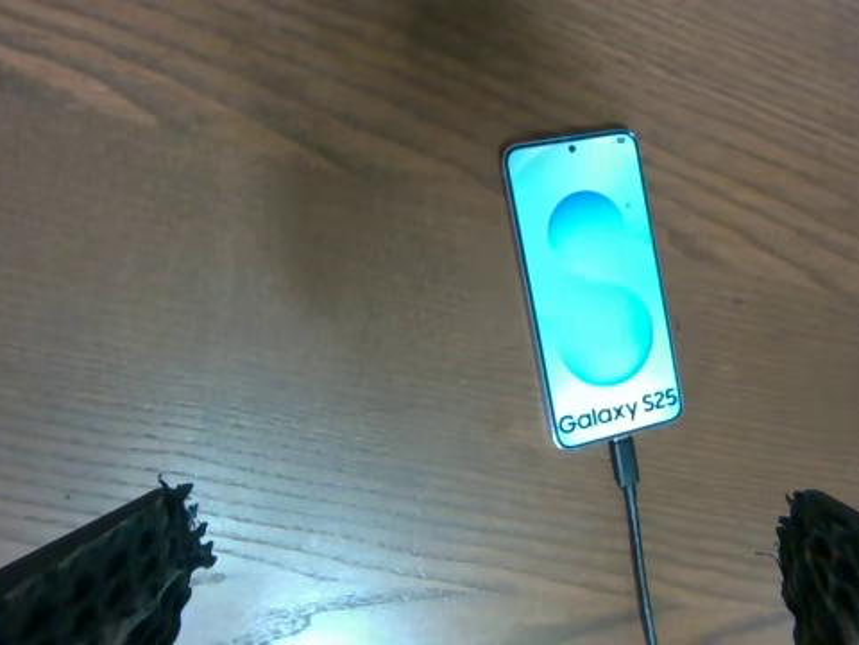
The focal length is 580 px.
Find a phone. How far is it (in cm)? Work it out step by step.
Location: (575, 180)
Edges: (566, 135), (619, 433)
Apparent span = sqrt((619 - 566)^2 + (433 - 135)^2) = 303 px
Physical span: about 14.4 cm
Depth = focal length * physical span / apparent span = 580 * 14.4 / 303 = 27.6 cm
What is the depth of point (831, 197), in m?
0.322
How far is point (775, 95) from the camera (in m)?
0.312
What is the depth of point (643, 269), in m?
0.283
